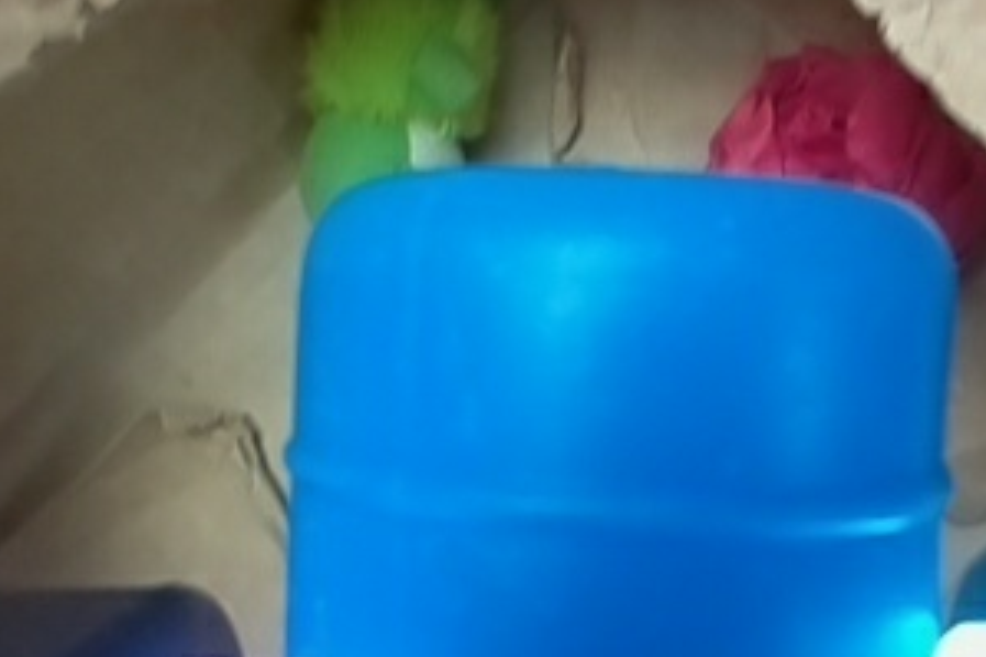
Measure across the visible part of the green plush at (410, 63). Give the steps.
True size ≈ 3.8 cm
Edges: (308, 47), (493, 77)
Apparent size = √((493 - 308)² + (77 - 47)²) = 187 px
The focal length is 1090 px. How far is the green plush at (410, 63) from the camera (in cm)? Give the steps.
Depth = focal length × true size / apparent size = 1090 × 3.8 / 187 = 22.1 cm
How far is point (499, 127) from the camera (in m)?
0.248
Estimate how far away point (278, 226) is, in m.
0.245
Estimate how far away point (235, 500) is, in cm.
23.5
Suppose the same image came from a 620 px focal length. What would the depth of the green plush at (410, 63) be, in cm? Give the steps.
Depth = focal length × true size / apparent size = 620 × 3.8 / 187 = 12.6 cm
